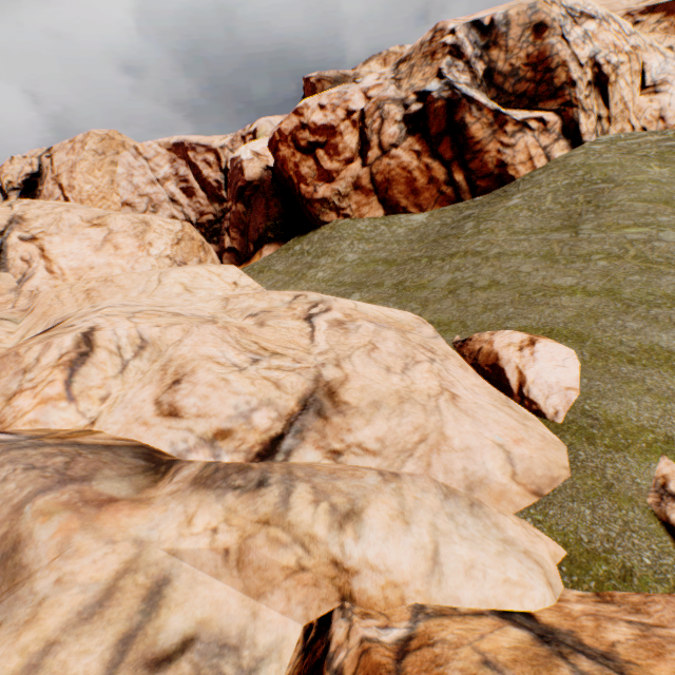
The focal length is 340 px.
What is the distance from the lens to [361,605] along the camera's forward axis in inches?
157

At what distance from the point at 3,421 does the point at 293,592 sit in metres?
7.53

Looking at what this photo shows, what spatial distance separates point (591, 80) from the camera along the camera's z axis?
2633 cm

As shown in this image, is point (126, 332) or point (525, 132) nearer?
point (126, 332)

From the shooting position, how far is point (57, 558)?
3.99m

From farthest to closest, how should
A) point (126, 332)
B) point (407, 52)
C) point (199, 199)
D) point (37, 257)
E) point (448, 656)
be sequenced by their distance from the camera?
point (199, 199)
point (407, 52)
point (37, 257)
point (126, 332)
point (448, 656)

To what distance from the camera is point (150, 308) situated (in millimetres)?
11359

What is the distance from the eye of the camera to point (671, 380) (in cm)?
754

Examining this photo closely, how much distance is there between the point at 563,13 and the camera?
25.8m

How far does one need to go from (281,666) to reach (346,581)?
107 cm

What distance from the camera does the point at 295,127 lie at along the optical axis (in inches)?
1216

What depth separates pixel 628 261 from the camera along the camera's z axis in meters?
12.6

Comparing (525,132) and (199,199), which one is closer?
(525,132)

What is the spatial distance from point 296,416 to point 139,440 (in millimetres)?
3261

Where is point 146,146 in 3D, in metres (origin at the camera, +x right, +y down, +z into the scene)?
(-31.25, -31.25, 55.09)

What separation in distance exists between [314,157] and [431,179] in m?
11.2

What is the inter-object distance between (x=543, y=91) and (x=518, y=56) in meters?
3.43

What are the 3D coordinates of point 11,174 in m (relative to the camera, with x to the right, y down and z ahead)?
(-57.97, -28.94, 59.94)

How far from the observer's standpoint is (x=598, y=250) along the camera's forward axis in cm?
1384

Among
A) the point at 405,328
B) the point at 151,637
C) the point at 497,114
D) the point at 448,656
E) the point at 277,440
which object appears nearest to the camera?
the point at 448,656

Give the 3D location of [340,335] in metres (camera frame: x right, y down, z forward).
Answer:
(0.08, -0.05, 9.76)

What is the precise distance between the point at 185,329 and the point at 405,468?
6.57 meters

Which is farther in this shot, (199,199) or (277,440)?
(199,199)
